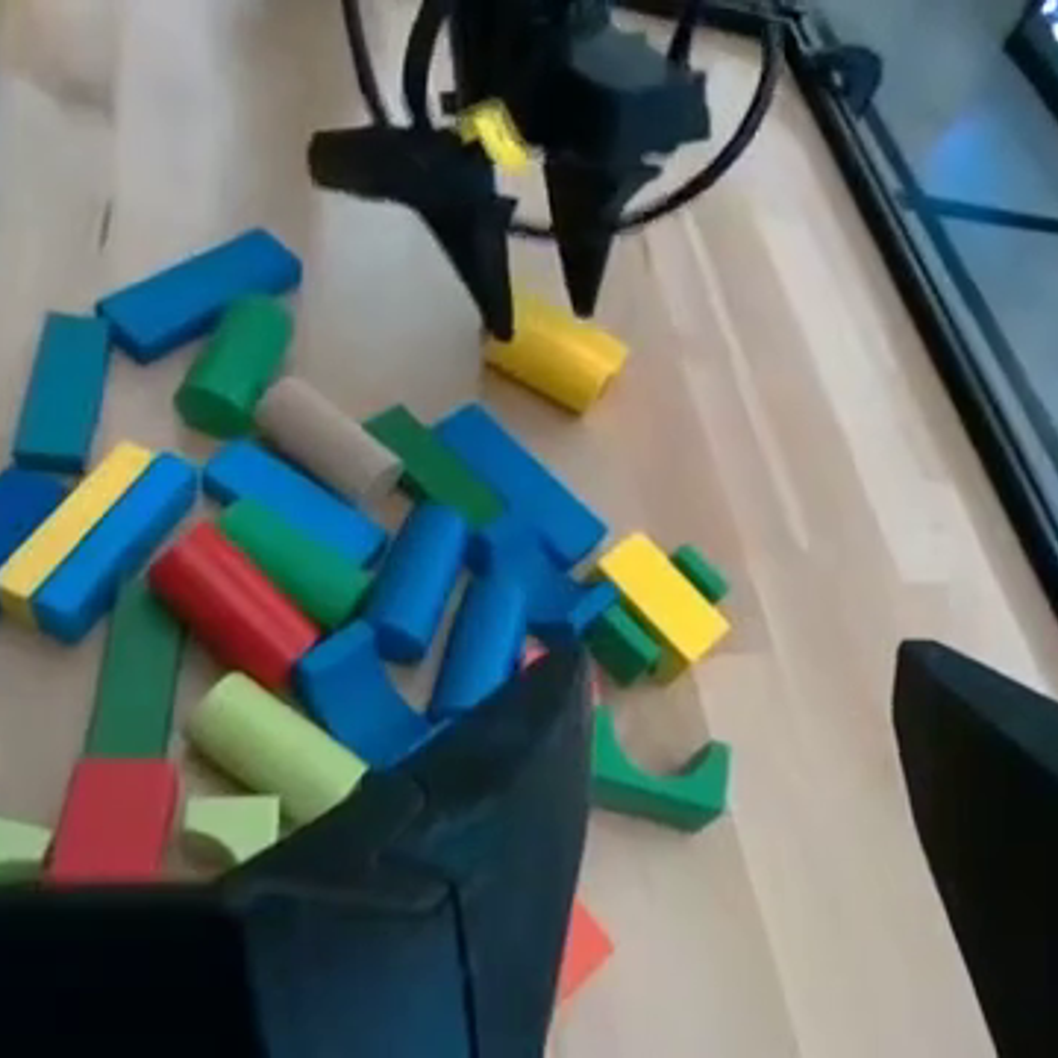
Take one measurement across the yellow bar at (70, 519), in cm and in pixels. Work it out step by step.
Real size ≈ 7.7 cm
Edges: (4, 612), (127, 440)
Apparent size = √((127 - 4)² + (612 - 440)²) = 211 px
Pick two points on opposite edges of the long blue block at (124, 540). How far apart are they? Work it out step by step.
Real size ≈ 7.8 cm
Edges: (45, 630), (190, 468)
Apparent size = √((190 - 45)² + (630 - 468)²) = 217 px
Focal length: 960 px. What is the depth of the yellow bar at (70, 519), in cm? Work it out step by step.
Depth = focal length × real size / apparent size = 960 × 7.7 / 211 = 35.0 cm
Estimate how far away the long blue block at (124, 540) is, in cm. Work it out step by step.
Depth = focal length × real size / apparent size = 960 × 7.8 / 217 = 34.5 cm
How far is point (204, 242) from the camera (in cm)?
46.8
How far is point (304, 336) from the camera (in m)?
0.460
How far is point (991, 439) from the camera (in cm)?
60.1
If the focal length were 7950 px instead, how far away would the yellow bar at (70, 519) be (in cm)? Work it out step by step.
Depth = focal length × real size / apparent size = 7950 × 7.7 / 211 = 290.1 cm
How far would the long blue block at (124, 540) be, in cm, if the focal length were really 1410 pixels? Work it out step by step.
Depth = focal length × real size / apparent size = 1410 × 7.8 / 217 = 50.7 cm
